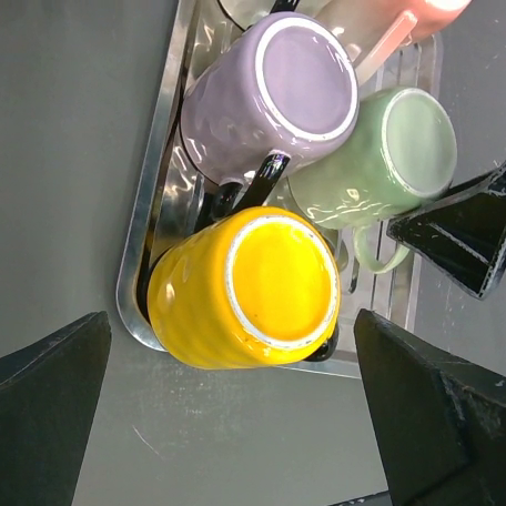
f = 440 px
Sliding the green mug at (395, 163) over to the pink mug at (371, 28) would move it in the image in this vertical direction: up.
to line up with the gripper, the pink mug at (371, 28) should go in the frame to the left.
the way the green mug at (395, 163) has to move sideways to be horizontally centred in the shot: left.
